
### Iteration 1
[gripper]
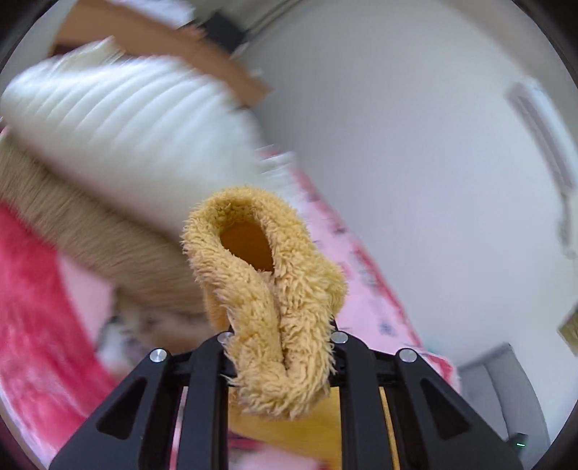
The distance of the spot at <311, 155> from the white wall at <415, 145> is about 66 centimeters.
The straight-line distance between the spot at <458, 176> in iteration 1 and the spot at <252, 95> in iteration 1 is 125 centimeters.

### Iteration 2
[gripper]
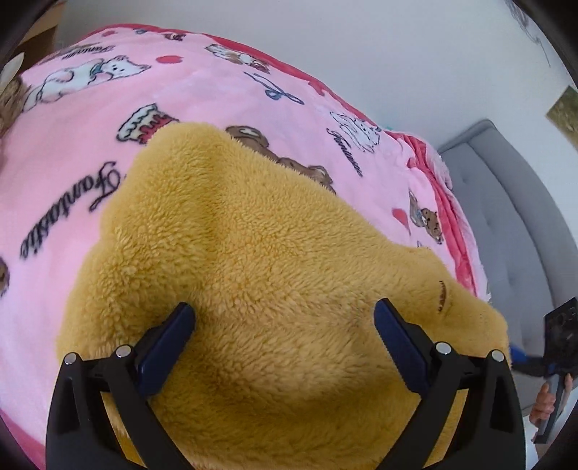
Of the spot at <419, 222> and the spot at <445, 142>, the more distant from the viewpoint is the spot at <445, 142>.
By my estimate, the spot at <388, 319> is 9 centimeters from the camera.
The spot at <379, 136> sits 78 centimeters from the camera.
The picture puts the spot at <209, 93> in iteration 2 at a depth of 36 centimeters.

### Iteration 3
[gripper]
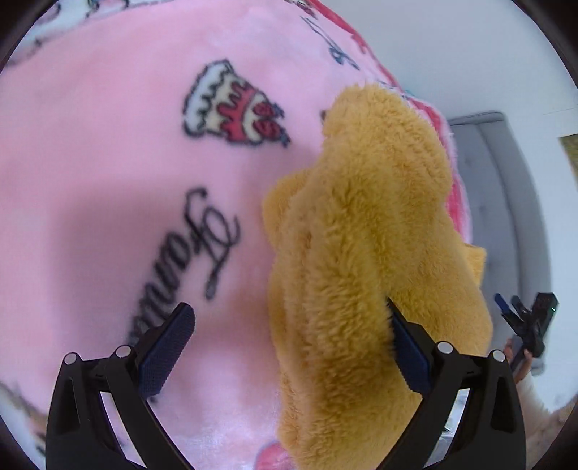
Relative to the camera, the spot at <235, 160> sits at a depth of 16 centimeters.
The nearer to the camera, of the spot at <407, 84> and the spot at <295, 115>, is the spot at <295, 115>.
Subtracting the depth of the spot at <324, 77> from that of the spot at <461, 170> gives 64 centimeters.

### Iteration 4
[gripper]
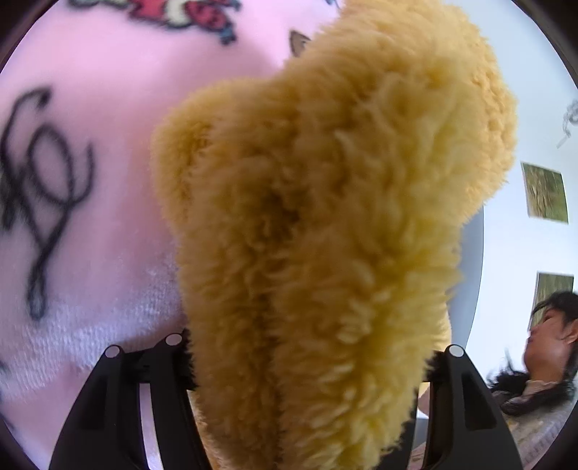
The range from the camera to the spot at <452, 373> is 5 centimeters.

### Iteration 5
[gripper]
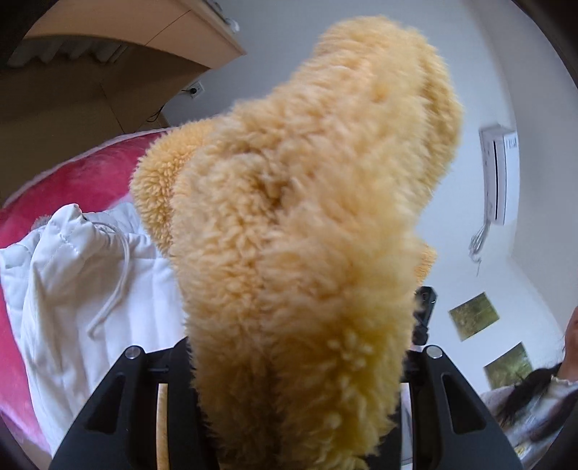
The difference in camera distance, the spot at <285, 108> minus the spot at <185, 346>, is -2 centimeters.
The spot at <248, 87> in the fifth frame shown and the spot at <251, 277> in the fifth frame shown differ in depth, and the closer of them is the spot at <251, 277> in the fifth frame shown.
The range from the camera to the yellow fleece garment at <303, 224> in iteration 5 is 5 centimeters.
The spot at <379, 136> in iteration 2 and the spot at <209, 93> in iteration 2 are 70 centimeters apart.
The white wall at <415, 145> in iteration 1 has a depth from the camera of 103 centimeters.
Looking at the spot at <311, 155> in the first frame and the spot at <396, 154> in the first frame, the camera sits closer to the spot at <396, 154> in the first frame.
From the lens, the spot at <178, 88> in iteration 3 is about 13 centimeters away.
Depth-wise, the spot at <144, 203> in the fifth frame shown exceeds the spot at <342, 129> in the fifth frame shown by 5 centimeters.
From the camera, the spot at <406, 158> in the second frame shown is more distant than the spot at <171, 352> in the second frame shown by 73 centimeters.
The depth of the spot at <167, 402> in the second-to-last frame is 5 centimeters.
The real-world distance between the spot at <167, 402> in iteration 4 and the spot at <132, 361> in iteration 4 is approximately 3 centimeters.
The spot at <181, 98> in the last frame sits 106 centimeters from the camera.
